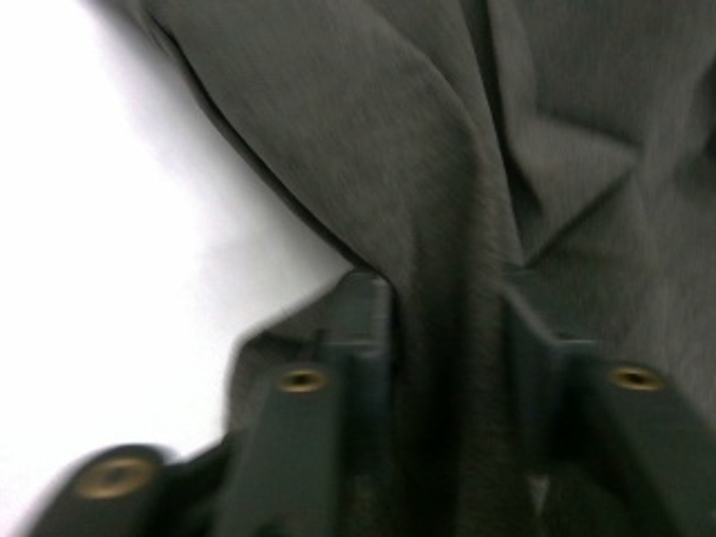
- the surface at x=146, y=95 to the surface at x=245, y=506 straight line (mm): 144
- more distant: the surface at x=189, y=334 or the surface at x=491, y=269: surface at x=189, y=334
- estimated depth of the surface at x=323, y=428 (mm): 61
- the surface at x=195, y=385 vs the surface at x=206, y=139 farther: surface at x=206, y=139
